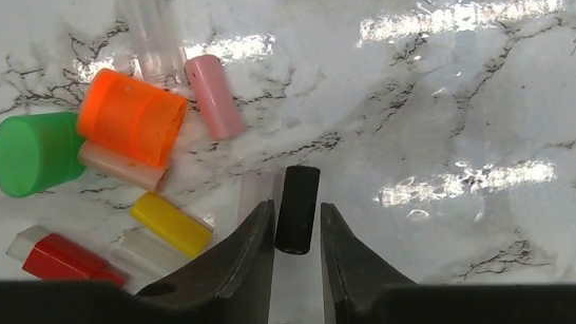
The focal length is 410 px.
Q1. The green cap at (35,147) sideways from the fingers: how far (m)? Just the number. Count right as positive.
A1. -0.081

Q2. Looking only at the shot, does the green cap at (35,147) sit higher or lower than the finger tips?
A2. higher

